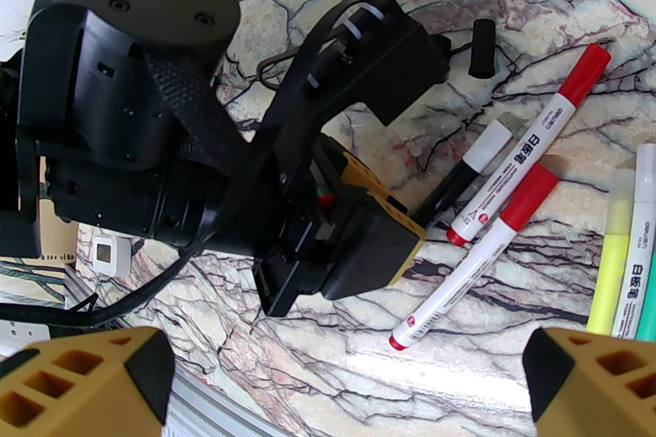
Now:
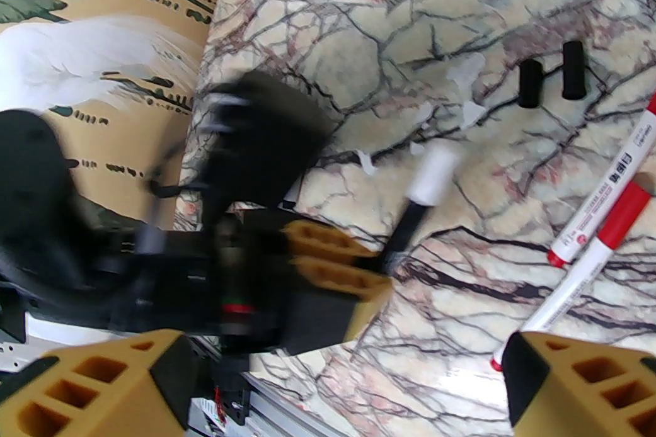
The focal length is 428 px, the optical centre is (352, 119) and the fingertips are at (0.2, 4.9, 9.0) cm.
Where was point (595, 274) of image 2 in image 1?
[497, 254]
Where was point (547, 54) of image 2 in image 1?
[457, 31]
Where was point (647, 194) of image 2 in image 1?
[554, 177]
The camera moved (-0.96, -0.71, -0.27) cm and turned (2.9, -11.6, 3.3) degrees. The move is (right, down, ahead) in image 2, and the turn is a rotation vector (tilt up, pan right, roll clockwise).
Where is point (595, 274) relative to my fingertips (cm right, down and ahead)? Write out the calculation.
Match in image 1: (497, 254)
Lens distortion: too large to triangulate
Estimated depth ≈ 20.0 cm
Right of the camera ≈ 13.9 cm
Down from the camera ≈ 8.9 cm
Offset = (right, down, depth) − fingertips = (13.9, 8.9, 20.0) − (0.2, 4.9, 9.0) = (13.7, 4.0, 11.0) cm
Would closing now pinch that exact spot? no
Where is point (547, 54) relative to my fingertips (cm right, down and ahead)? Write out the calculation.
Match in image 1: (457, 31)
Lens distortion: too large to triangulate
Estimated depth ≈ 27.0 cm
Right of the camera ≈ 13.5 cm
Down from the camera ≈ -4.5 cm
Offset = (right, down, depth) − fingertips = (13.5, -4.5, 27.0) − (0.2, 4.9, 9.0) = (13.3, -9.4, 18.0) cm
Would closing now pinch that exact spot? no
